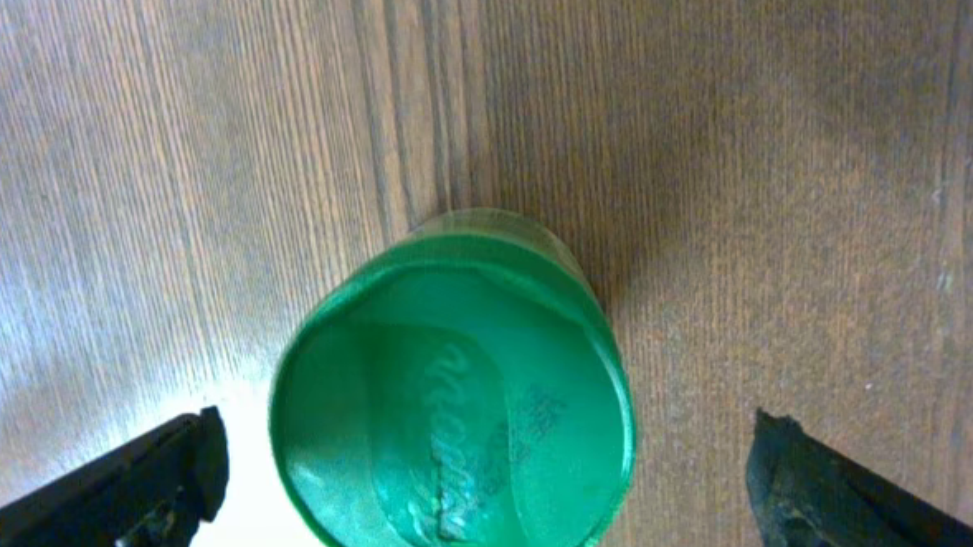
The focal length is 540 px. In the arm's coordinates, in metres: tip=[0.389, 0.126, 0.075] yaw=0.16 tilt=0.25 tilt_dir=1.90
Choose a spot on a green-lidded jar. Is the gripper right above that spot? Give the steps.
Green-lidded jar: pixel (453, 420)
Where the gripper would land: (471, 448)
Offset right in the image ≈ -0.003 m
Offset up in the image ≈ 0.006 m
Image right, in the arm's axes = (cos(yaw), sin(yaw)) = (cos(0.16), sin(0.16)) = (0.987, 0.159)
Image up, in the arm's axes = (-sin(yaw), cos(yaw)) = (-0.159, 0.987)
Move = offset right × image right + offset up × image up = -0.003 × (0.987, 0.159) + 0.006 × (-0.159, 0.987) = (-0.004, 0.005) m
Goal = tip + move = (0.389, 0.126) + (-0.004, 0.005) = (0.385, 0.131) m
Distance to move = √((-0.004)² + 0.005²) = 0.006 m
Lined up (within 0.02 m)? 0.006 < 0.02, so yes
